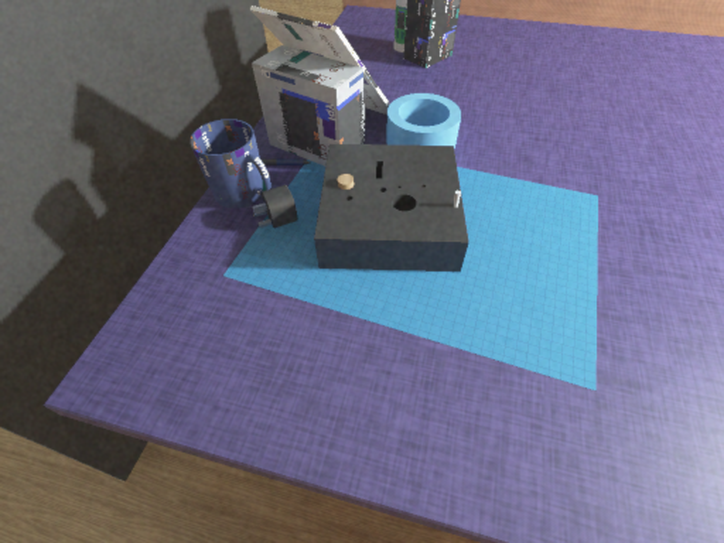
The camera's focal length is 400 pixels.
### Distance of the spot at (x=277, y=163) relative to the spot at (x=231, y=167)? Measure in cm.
11.5 centimeters

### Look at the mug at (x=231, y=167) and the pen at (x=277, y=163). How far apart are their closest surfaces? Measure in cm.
2.1 centimeters

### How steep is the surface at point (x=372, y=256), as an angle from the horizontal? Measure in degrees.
90 deg

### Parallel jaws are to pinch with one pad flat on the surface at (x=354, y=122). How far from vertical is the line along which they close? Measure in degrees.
90 deg

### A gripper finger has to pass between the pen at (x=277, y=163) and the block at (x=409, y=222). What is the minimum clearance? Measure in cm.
3.9 centimeters

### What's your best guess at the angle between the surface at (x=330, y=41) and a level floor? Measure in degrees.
50 deg

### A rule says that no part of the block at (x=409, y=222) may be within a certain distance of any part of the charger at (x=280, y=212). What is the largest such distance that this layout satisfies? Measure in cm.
3.4 centimeters

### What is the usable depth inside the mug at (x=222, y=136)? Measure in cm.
8.2 centimeters

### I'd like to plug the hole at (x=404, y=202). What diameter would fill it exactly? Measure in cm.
2.9 centimeters

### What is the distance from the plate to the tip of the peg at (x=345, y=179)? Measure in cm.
0.8 centimeters

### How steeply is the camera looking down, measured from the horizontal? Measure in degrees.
52 deg

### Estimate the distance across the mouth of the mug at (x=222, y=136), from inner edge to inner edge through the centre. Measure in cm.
7.3 centimeters

